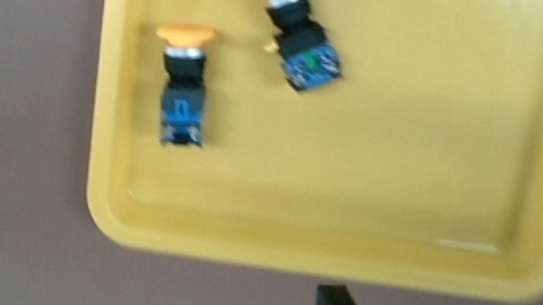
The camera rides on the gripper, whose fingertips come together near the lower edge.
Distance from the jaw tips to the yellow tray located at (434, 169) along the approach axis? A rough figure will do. 27cm forward.
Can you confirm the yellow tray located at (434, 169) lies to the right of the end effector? Yep
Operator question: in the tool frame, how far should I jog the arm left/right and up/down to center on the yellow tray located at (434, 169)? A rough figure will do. 19cm right, then 4cm down.
